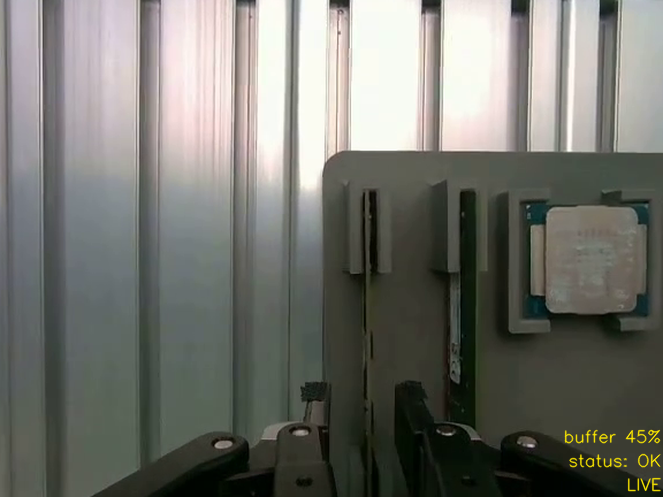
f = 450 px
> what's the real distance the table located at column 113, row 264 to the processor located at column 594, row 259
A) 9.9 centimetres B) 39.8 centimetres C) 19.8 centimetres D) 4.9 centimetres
C
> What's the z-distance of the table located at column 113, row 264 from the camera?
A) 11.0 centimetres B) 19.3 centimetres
B
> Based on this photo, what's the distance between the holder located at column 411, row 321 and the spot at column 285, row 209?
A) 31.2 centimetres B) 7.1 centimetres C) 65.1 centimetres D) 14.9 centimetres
B
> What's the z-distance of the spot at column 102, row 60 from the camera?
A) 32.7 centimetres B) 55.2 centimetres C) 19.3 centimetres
C
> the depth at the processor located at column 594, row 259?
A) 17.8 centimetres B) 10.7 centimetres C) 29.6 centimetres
A
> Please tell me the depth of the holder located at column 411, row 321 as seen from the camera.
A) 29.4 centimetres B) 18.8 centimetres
B
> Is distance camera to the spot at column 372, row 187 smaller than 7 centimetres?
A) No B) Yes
A
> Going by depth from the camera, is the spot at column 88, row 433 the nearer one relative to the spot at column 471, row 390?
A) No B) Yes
A
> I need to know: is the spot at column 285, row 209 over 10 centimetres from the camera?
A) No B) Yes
B
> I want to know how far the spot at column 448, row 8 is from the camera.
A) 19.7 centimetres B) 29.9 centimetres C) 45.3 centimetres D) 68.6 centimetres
A
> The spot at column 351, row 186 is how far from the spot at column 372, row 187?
0.8 centimetres.
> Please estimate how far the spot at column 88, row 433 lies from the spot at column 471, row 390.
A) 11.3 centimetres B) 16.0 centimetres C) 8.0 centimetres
B
